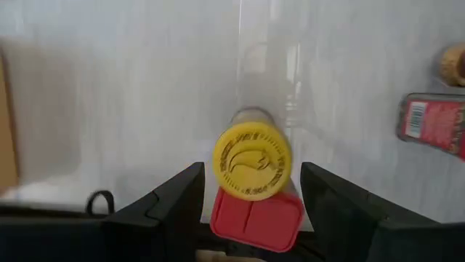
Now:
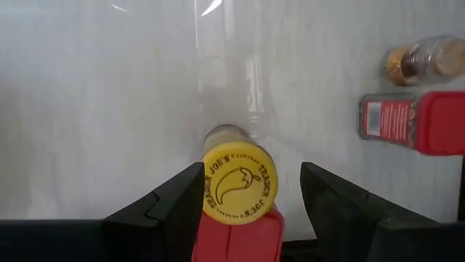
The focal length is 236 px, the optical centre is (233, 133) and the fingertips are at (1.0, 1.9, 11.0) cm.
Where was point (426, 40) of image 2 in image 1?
out of view
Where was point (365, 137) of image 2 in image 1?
[403, 139]
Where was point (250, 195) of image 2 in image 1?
[264, 176]
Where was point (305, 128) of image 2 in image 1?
[340, 123]
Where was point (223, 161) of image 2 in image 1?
[245, 140]
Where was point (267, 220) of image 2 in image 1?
[285, 205]
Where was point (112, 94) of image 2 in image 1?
[153, 70]
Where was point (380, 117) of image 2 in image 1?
[423, 118]
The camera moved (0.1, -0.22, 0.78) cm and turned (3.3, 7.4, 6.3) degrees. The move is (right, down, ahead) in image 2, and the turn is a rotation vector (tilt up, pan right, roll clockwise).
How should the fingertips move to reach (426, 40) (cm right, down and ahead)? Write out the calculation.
Same point in image 1: out of view, so can't triangulate
Estimated depth ≈ 20.0 cm
Right of the camera ≈ 16.6 cm
Down from the camera ≈ -8.0 cm
Offset = (right, down, depth) - fingertips = (16.6, -8.0, 20.0) - (1.0, 1.9, 11.0) = (15.6, -9.9, 9.0) cm
Between the fingers? no
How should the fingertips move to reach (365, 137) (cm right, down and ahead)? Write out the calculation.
Same point in image 1: (403, 139)
Lens distortion: small
With the camera's turn undone = (403, 139) rotated by (-3.3, -7.4, -6.3) degrees = (361, 136)
Shift in x = 361 - 365 = -4 px, too small to triangulate
Estimated depth ≈ 23.8 cm
Right of the camera = (x - centre x) * depth / focal length = (365 - 233) * 23.8 / 236 = 13.3 cm
Down from the camera = (y - centre y) * depth / focal length = (137 - 133) * 23.8 / 236 = 0.4 cm
Offset = (right, down, depth) - fingertips = (13.3, 0.4, 23.8) - (1.0, 1.9, 11.0) = (12.3, -1.5, 12.8) cm
Between the fingers? no
